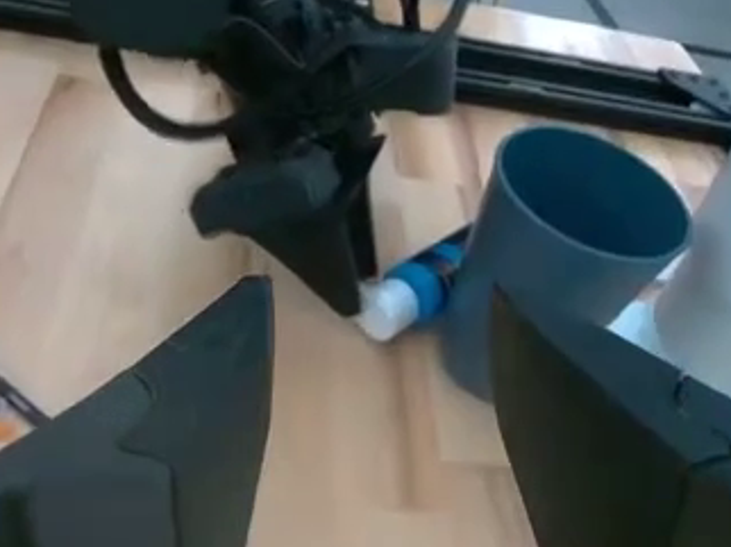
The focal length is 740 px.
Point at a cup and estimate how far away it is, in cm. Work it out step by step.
Position in the image: (568, 209)
Edge pixels: (441, 347), (634, 154)
Size in the image = √((634 − 441)² + (347 − 154)²) = 273 px
Real size ≈ 12.9 cm
Distance from the camera = focal length × real size / size in the image = 740 × 12.9 / 273 = 35.0 cm
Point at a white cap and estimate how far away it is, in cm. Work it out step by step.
Position in the image: (387, 298)
Edge pixels: (385, 280), (385, 341)
Size in the image = 341 − 280 = 61 px
Real size ≈ 3.1 cm
Distance from the camera = focal length × real size / size in the image = 740 × 3.1 / 61 = 37.6 cm
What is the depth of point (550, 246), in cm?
28.7
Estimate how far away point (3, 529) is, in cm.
3.5
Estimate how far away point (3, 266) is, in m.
0.368
